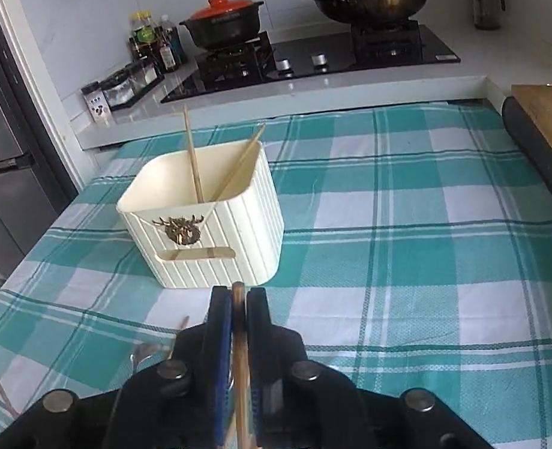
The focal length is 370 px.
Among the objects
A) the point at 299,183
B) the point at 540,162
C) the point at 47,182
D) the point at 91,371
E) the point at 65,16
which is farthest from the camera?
the point at 47,182

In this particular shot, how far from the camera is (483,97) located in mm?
639

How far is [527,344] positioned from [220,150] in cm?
41.5

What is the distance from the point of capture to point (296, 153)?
64.5cm

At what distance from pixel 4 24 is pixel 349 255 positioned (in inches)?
36.84

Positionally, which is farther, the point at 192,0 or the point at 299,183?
the point at 192,0

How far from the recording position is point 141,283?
0.472 meters

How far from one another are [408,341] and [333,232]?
0.186m

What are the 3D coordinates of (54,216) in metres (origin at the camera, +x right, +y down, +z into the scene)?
(-0.724, -0.017, 1.056)

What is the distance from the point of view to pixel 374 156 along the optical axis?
58.7cm

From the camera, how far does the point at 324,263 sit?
432mm

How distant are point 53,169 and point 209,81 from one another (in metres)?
0.512

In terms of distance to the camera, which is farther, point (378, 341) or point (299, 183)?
point (299, 183)

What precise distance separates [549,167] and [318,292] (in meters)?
0.347

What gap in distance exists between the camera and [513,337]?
291 millimetres

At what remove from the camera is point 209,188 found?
0.478 metres

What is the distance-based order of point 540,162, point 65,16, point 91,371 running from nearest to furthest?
point 91,371 < point 540,162 < point 65,16

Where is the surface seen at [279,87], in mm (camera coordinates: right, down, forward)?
(12, -298, 773)

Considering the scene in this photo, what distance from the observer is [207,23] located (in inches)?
34.45

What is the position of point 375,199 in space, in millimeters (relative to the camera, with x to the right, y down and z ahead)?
(140, -33, 501)

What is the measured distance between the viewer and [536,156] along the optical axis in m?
0.424

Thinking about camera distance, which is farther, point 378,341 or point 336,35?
point 336,35

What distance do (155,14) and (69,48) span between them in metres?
0.462
